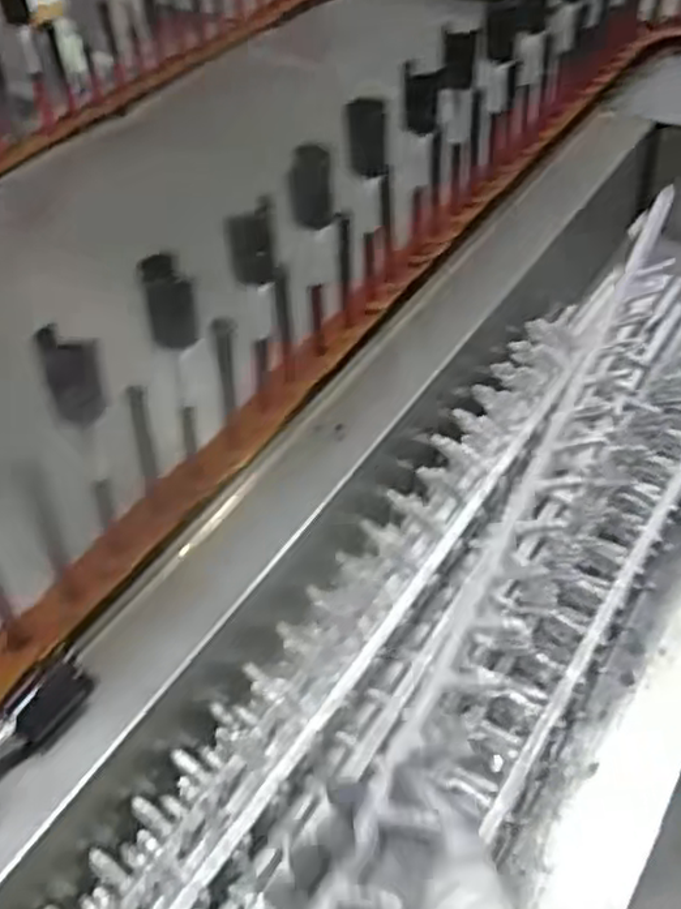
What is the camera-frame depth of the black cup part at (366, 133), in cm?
81.6
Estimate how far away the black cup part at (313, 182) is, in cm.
76.8
